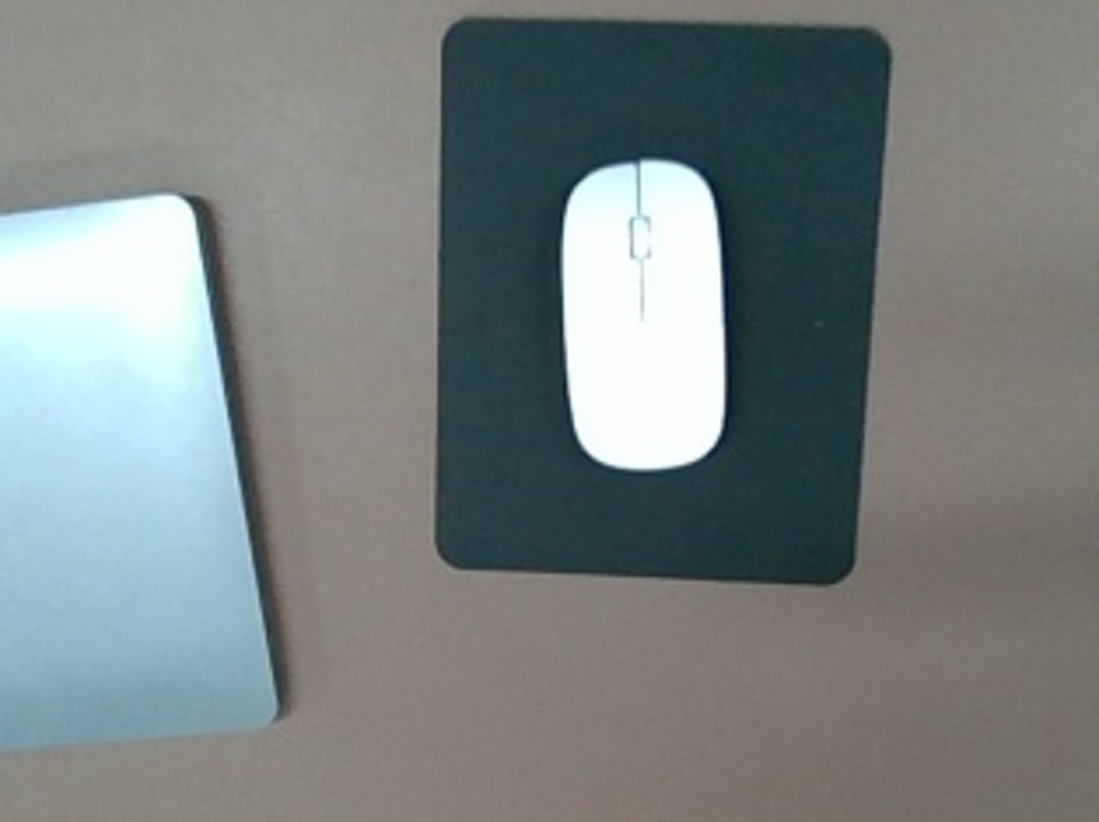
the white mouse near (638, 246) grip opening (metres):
0.057
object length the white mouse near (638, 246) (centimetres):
11.2
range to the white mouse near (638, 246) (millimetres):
486
